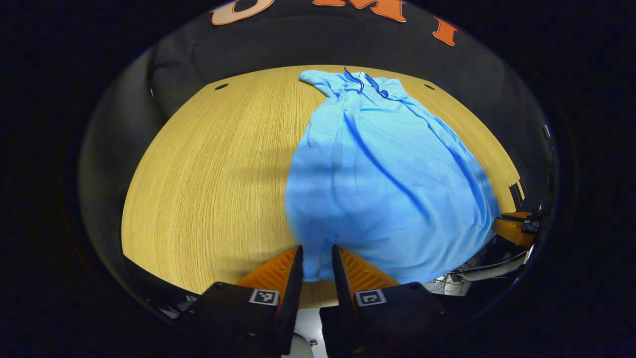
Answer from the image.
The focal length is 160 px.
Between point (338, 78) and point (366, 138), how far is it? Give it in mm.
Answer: 293 millimetres or so.
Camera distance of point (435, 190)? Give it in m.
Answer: About 0.169 metres from the camera.
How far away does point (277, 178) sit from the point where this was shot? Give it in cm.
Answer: 19.2 centimetres.
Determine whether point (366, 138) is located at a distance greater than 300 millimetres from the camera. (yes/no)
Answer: No.
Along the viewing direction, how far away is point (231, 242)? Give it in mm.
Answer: That's 149 millimetres.
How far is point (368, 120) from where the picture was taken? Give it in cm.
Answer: Roughly 24.1 centimetres from the viewpoint.
